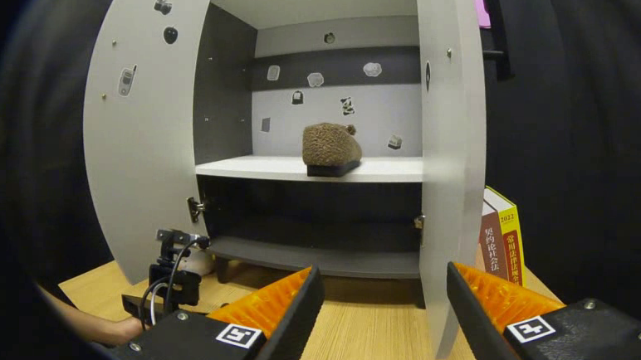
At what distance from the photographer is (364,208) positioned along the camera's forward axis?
716 mm

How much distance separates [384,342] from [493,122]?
770 millimetres

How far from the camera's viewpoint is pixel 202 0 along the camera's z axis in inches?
17.01

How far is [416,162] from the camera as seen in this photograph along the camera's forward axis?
0.553 m

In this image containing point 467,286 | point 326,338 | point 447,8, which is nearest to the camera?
point 467,286

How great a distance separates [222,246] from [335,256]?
0.255m

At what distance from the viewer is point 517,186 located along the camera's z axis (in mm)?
706

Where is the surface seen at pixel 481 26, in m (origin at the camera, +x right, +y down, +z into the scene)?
(0.519, -0.583, 0.623)

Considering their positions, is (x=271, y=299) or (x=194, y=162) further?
(x=194, y=162)

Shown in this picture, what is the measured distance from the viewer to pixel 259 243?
0.577 metres

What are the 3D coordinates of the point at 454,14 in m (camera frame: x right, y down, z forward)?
(0.086, -0.127, 0.129)

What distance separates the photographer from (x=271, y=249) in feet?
1.813

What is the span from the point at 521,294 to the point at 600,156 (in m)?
0.911

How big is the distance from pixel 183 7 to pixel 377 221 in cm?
74.5

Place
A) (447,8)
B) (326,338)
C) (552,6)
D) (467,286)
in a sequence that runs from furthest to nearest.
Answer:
(552,6)
(326,338)
(447,8)
(467,286)

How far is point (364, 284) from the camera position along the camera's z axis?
1.908 feet

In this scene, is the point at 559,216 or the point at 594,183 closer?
the point at 594,183

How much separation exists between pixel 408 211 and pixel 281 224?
343mm

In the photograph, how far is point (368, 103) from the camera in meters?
0.679

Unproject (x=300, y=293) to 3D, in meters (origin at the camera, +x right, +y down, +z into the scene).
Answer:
(-0.013, 0.067, 0.127)

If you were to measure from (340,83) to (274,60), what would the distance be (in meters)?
0.226

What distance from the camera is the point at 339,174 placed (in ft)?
1.353

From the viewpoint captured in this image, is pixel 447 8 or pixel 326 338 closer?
pixel 447 8
